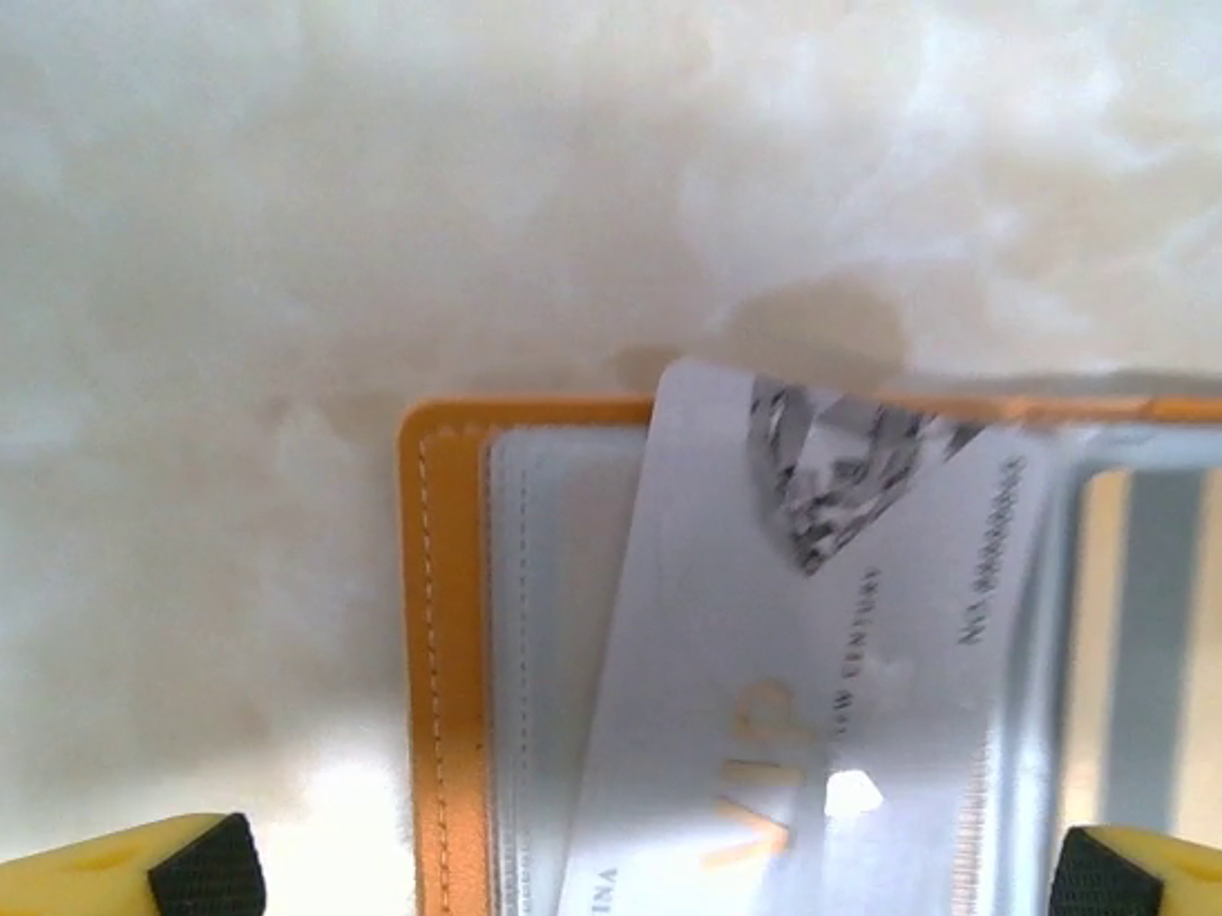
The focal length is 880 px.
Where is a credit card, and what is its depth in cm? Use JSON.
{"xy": [829, 546], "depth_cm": 11.3}
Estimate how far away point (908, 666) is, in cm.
11.6
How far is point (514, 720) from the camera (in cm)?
11.8
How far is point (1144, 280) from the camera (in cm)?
12.4
